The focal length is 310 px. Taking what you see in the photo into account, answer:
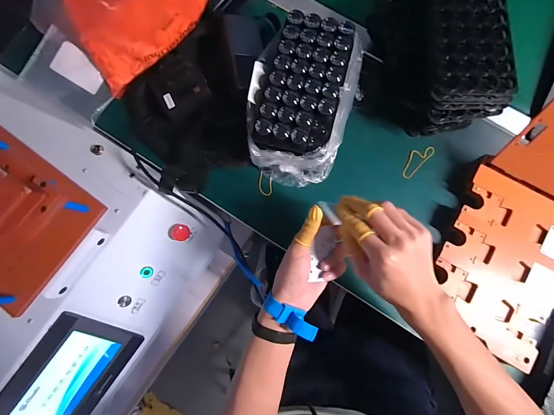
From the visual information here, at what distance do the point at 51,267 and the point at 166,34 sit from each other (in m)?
0.38

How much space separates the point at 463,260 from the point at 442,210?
81mm

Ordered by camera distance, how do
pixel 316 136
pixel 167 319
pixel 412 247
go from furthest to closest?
1. pixel 167 319
2. pixel 316 136
3. pixel 412 247

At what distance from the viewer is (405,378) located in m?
0.53

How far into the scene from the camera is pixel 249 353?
0.40 metres

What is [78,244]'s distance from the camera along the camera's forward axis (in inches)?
17.47

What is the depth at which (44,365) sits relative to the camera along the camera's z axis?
1.548 ft

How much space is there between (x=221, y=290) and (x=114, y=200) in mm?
616

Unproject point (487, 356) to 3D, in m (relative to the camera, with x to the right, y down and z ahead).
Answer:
(0.229, 0.162, 0.340)

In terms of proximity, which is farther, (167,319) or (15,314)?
(167,319)

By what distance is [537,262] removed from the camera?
43.0 cm

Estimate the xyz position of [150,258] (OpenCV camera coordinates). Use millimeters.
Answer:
(-219, 88, 534)

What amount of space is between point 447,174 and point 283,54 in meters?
0.30

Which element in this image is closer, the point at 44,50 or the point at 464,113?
the point at 464,113

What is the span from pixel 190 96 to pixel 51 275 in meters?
0.33

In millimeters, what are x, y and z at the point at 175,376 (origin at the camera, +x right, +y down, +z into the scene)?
(-331, 550, 1005)

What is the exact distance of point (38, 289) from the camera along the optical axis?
0.43 m

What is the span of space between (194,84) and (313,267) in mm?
314

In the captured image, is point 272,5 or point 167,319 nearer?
point 272,5

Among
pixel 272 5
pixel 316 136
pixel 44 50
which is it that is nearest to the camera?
pixel 316 136

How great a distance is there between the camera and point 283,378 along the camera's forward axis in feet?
1.34

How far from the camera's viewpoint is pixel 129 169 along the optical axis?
508mm

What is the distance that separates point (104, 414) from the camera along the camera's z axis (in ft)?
1.93
